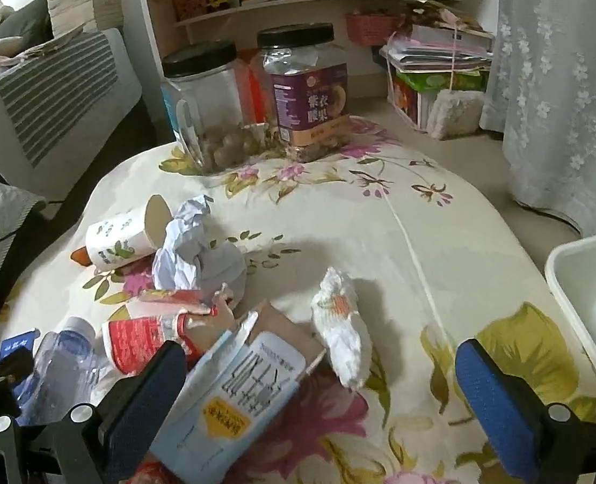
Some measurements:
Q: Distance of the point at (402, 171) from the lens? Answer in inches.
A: About 14.3 in
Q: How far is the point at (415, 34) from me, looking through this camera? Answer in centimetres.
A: About 78.2 cm
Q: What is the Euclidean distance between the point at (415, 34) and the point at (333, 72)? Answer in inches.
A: About 25.9 in
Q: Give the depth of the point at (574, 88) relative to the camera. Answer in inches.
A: About 15.8 in
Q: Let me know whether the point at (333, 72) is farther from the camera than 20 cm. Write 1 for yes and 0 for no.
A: 1
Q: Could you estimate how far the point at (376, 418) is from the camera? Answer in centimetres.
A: About 18.2 cm
